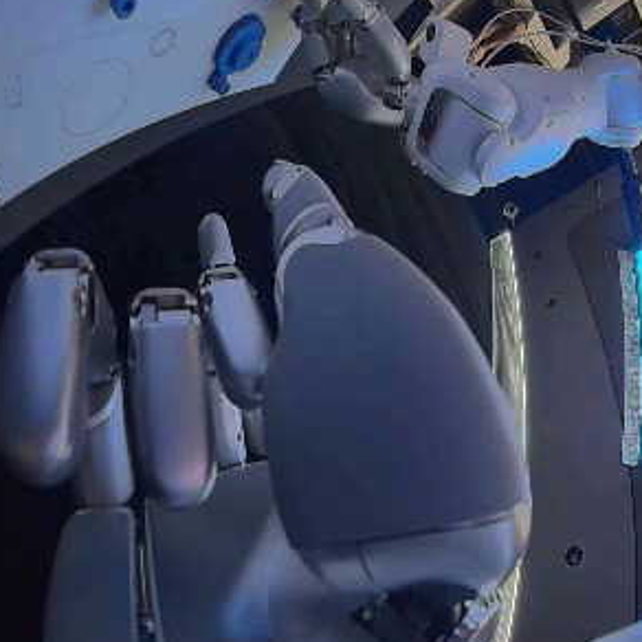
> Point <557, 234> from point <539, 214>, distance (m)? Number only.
0.43
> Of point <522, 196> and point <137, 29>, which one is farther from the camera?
point <522, 196>
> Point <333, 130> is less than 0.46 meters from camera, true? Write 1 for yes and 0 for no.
0
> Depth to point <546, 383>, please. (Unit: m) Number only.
1.45
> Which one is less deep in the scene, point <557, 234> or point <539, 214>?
point <557, 234>
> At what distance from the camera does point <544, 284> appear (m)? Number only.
1.88
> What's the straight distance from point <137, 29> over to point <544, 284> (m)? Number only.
2.51
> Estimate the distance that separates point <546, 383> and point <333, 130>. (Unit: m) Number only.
1.60
